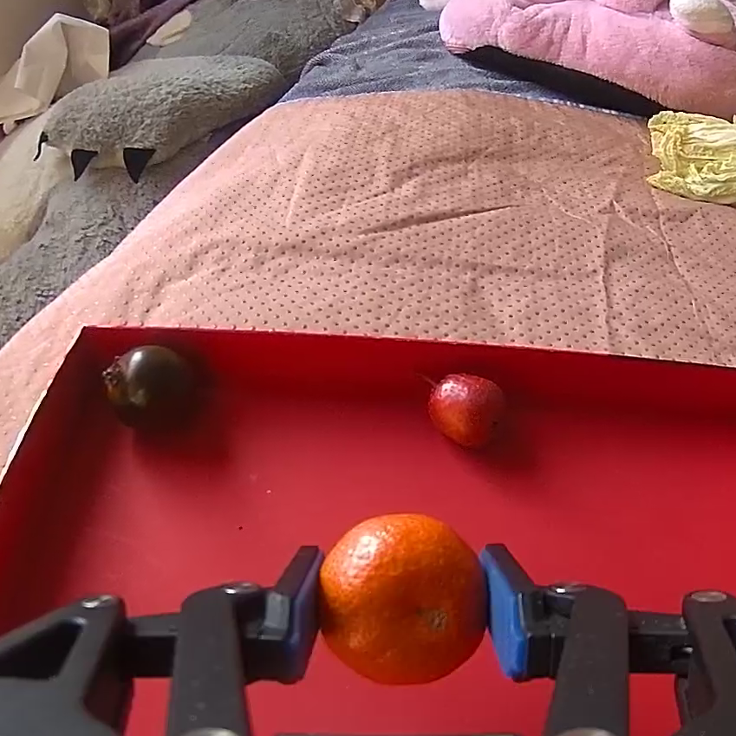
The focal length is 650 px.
Prompt: Which half of the picture would contain the part of the red tray at pixel (563, 495), right or left, after a flip that keeps the top and bottom edges where they are?
Response: left

Prompt: After flipping this image so left swaps with right, is the dark tomato at pixel (155, 384) on the left or right?
Response: right

Prompt: With equal real widths, which would appear wider in the image: the dark tomato at pixel (155, 384) or the mandarin at pixel (402, 596)?
Response: the mandarin

